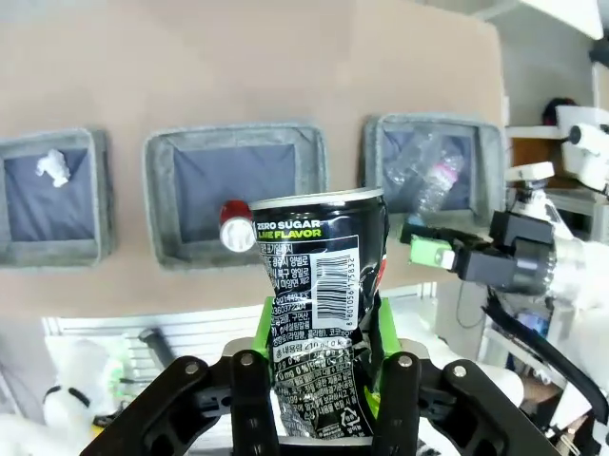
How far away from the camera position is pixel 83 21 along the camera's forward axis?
1.455ft

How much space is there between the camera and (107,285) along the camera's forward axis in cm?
56.5

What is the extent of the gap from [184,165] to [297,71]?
0.255 metres

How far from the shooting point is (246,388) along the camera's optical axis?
0.094m

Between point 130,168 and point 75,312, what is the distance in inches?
12.15

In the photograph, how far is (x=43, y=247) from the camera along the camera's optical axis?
0.511 meters

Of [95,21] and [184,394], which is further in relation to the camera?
[95,21]

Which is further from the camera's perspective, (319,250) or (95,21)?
(95,21)

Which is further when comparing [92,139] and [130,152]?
[130,152]

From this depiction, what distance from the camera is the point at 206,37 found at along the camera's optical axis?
512 mm

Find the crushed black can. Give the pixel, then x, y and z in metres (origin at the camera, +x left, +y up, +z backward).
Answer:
[319, 314], at (-0.003, -0.030, -0.122)

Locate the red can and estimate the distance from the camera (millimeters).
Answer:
(235, 229), 472 millimeters

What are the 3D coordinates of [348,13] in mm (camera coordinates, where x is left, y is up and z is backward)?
(-73, 411, -556)

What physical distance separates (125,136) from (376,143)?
16.90 inches

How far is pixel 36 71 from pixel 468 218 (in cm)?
92.6

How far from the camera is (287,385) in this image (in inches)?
4.78

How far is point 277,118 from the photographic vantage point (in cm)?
57.5

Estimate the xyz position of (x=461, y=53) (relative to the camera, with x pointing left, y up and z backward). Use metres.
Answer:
(-0.328, 0.386, -0.625)

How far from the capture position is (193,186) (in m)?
0.561
